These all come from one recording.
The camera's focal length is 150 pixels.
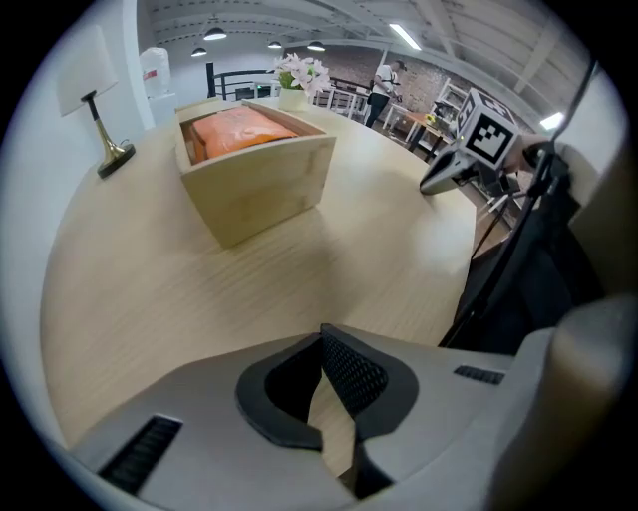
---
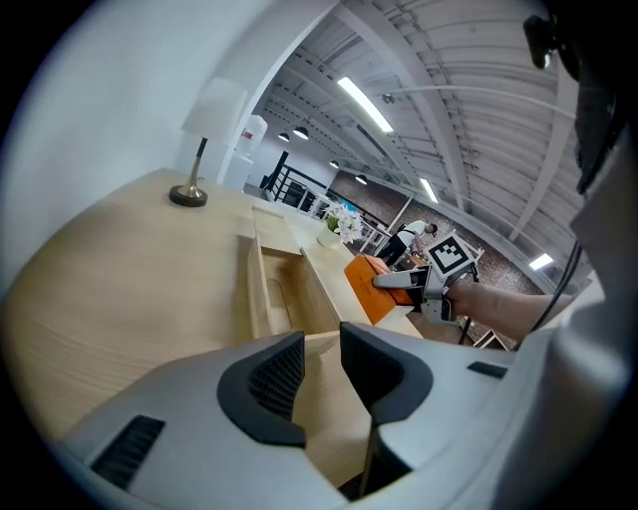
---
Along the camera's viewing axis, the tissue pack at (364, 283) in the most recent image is 33 centimetres out.
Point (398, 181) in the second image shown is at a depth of 483 centimetres.
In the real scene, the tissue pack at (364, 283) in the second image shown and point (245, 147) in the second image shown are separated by 181 centimetres, point to point.
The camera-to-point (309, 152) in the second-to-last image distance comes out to 11 centimetres.
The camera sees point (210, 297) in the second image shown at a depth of 22 centimetres.
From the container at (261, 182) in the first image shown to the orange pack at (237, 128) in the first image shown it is 7 centimetres.
